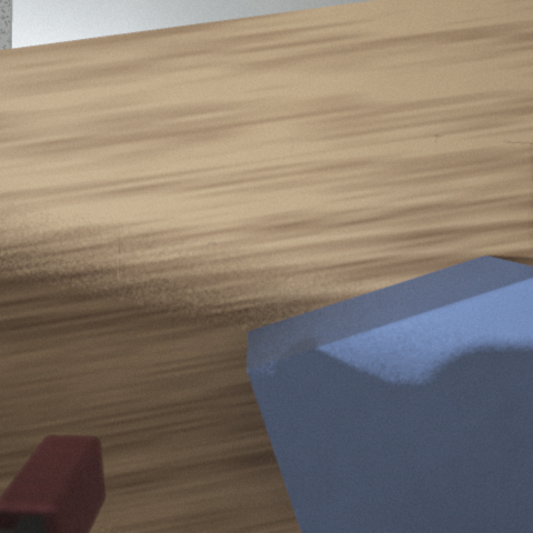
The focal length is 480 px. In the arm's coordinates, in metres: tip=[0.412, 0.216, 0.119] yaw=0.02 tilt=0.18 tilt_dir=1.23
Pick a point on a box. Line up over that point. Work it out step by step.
Box: at (423, 403)
Going straight down, the gripper lands at: (284, 316)
Offset right in the picture ≈ 0.047 m
Offset up in the picture ≈ -0.019 m
Picture right, in the arm's axes = (cos(yaw), sin(yaw)) = (cos(0.02), sin(0.02)) = (1.000, 0.020)
Picture up, in the arm's axes = (-sin(yaw), cos(yaw)) = (-0.020, 1.000)
Move = offset right * picture right + offset up * picture up = 0.047 * (1.000, 0.020) + (-0.019) * (-0.020, 1.000) = (0.047, -0.018) m
New position = tip + move = (0.412, 0.216) + (0.047, -0.018) = (0.459, 0.198) m
Distance to move = sqrt(0.047^2 + (-0.018)^2) = 0.050 m
Lined up before the move (within 0.02 m)? 0.050 >= 0.02, so no
